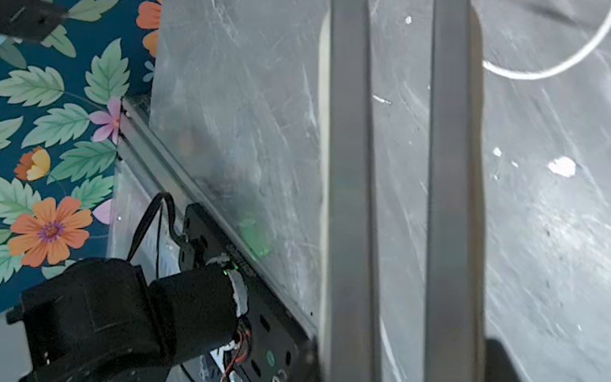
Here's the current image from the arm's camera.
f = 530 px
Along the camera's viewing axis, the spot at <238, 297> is 46.9 cm out.
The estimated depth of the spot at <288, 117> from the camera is 41.2 cm.
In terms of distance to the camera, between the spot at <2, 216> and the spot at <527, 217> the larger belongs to the spot at <2, 216>.
